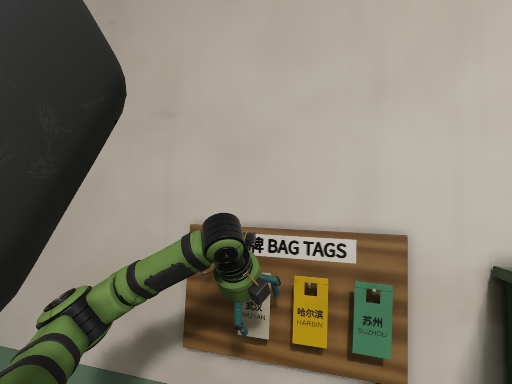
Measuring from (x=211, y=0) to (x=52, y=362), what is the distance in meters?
0.87

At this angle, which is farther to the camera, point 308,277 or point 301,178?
point 301,178

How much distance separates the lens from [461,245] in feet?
1.97

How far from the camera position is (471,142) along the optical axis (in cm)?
61.1

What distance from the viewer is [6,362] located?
0.90m

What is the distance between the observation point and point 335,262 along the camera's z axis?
65.0 cm

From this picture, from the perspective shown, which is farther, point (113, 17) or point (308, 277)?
point (113, 17)

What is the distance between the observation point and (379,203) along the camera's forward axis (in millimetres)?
650

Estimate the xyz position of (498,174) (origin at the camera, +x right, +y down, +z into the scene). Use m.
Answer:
(0.480, -0.035, 0.593)

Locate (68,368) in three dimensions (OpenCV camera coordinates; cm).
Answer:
(-23.6, 22.2, 37.6)

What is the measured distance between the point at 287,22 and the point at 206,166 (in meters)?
0.41

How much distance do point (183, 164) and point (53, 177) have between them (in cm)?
75.7

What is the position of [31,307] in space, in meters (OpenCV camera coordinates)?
(-0.671, 0.345, 0.896)

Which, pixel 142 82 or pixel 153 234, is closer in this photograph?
pixel 153 234

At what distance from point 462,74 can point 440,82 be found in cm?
4.3

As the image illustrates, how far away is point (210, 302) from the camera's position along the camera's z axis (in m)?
0.72

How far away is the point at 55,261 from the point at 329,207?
806 millimetres

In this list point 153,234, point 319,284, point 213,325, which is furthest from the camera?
point 153,234

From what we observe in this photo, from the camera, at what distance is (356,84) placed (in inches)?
27.03

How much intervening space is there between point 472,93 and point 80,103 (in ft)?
2.49

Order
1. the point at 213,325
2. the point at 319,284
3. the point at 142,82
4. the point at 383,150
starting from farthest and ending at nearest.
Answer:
the point at 142,82
the point at 213,325
the point at 383,150
the point at 319,284

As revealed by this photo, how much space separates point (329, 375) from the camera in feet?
2.12

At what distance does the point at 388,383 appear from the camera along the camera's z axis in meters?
0.60
